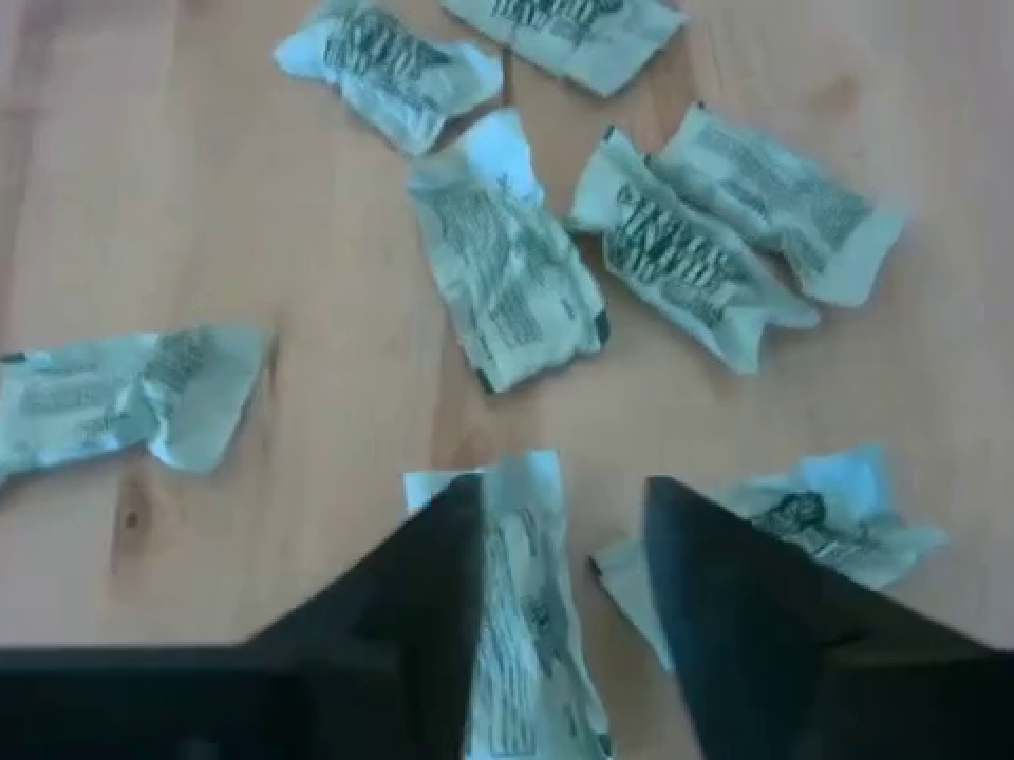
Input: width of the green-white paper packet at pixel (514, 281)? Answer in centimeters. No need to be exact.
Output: 3 cm
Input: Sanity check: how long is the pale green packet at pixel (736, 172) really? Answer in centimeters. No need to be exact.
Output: 5 cm
